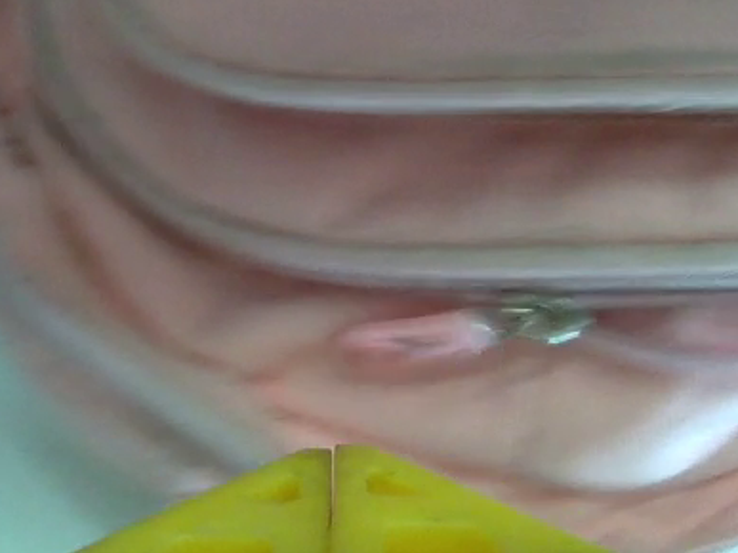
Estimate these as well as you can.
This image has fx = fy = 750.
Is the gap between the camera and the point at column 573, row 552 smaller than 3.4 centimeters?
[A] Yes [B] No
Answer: [B]
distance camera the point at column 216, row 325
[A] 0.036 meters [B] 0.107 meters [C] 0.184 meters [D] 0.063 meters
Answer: [C]
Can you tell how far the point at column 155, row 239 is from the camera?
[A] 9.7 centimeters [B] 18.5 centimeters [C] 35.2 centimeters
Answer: [B]
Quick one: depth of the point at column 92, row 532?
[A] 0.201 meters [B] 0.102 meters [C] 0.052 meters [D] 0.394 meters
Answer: [A]
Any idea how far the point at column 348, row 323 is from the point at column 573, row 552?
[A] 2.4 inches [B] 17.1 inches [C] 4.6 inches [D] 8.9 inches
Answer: [C]
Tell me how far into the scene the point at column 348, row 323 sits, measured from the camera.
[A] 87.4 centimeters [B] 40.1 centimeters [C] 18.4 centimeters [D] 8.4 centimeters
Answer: [C]
